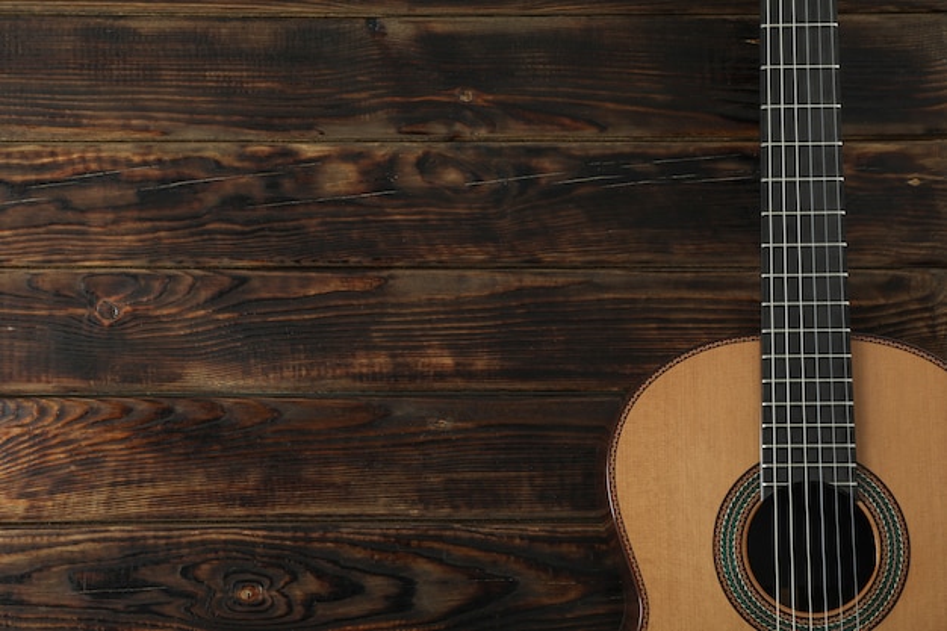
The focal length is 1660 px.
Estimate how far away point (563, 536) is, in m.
1.255
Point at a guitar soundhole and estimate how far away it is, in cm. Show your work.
Position in the image: (811, 548)
Edge pixels: (761, 503), (858, 593)
Size in pixels = √((858 − 761)² + (593 − 503)²) = 132 px
Physical size ≈ 9.0 cm
Distance = focal length × physical size / size in pixels = 1660 × 9.0 / 132 = 113.2 cm
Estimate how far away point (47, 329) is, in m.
1.270
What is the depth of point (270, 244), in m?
1.272
